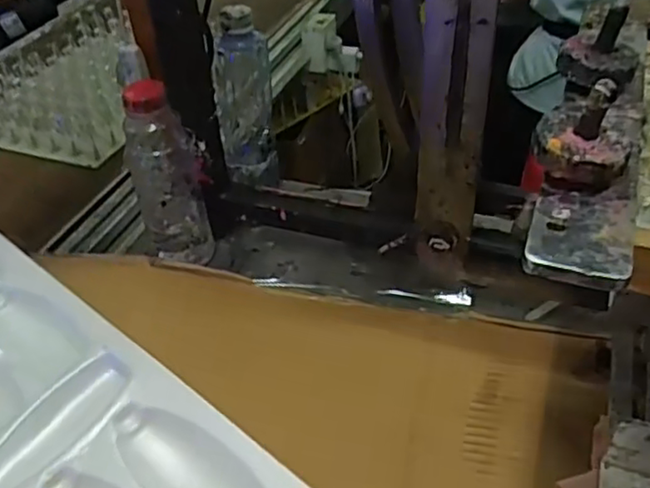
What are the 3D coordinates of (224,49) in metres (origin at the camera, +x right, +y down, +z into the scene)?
(-0.099, -0.190, 0.642)

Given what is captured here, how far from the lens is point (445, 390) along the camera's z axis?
54.8 cm

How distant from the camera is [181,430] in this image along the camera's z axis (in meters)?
0.387

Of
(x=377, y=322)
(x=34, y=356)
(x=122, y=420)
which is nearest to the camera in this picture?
(x=122, y=420)

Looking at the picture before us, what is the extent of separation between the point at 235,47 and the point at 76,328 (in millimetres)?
329

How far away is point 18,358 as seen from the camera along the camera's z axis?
44.5 cm

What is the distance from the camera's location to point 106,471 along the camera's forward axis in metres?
0.377

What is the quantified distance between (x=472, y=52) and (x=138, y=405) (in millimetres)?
339

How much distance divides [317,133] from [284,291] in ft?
2.919

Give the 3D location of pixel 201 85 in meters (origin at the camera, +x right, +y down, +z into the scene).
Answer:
(-0.120, -0.154, 0.636)

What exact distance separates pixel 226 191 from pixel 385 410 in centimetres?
29.2

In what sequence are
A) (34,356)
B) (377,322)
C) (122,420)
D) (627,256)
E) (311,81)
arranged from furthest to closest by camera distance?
(311,81) > (377,322) > (34,356) > (122,420) > (627,256)

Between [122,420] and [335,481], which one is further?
[335,481]

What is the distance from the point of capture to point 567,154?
0.221 metres

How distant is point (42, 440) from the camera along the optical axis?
39.6 centimetres

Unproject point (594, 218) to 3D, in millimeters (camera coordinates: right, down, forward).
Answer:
(90, -8, 218)

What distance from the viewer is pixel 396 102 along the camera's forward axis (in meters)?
0.626

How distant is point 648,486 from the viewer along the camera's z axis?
0.320 metres

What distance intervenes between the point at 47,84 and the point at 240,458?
2.833 ft

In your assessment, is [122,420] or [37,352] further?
[37,352]

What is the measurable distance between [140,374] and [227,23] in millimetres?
360

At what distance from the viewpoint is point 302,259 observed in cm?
70.5

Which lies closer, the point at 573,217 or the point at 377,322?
the point at 573,217
